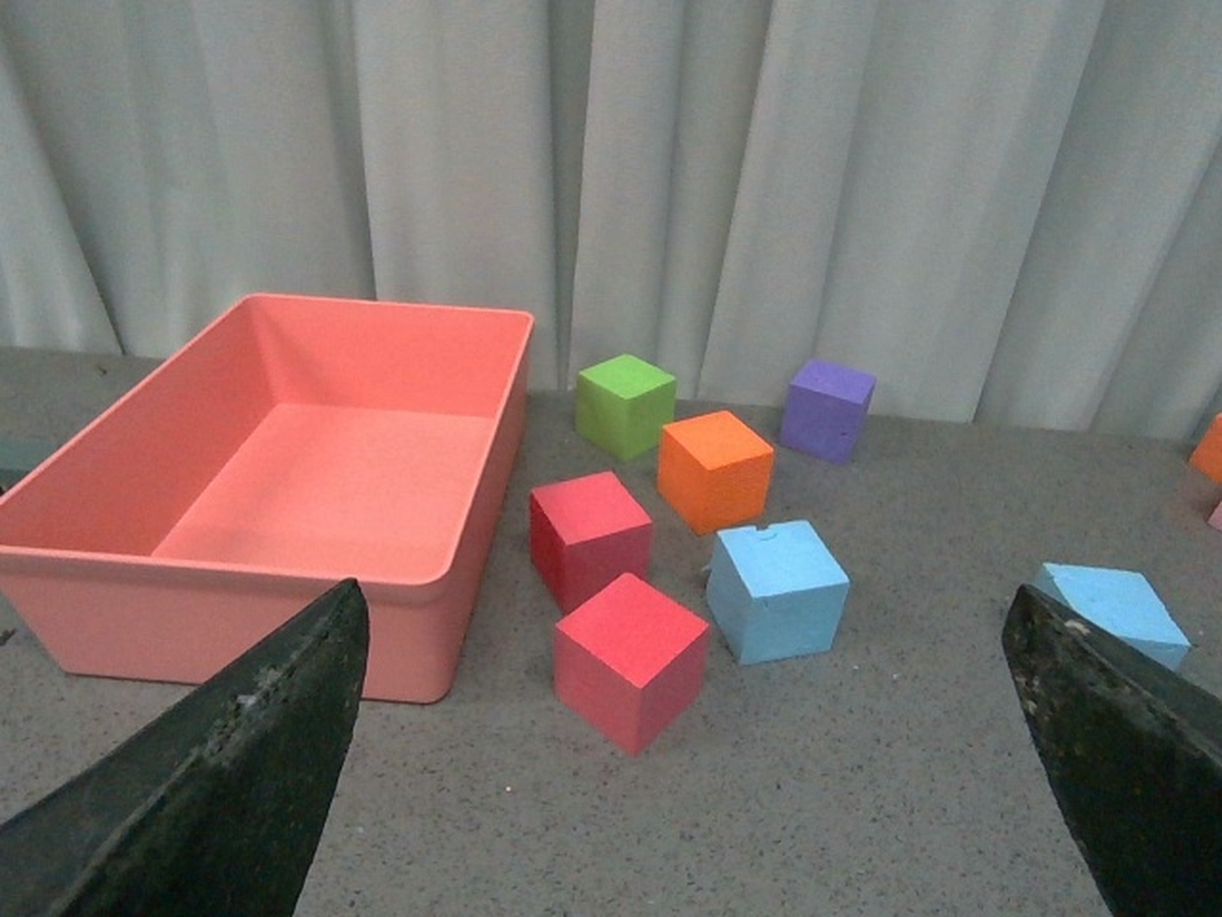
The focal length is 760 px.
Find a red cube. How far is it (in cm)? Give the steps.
Position in the image: (631, 648)
Edge pixels: (582, 717), (673, 601)
Apparent size = √((673 − 582)² + (717 − 601)²) = 147 px
True size ≈ 8.0 cm
Distance = focal length × true size ÷ apparent size = 760 × 8.0 ÷ 147 = 41.4 cm
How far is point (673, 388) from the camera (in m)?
0.645
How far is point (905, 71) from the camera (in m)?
0.581
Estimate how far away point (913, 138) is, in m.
0.601
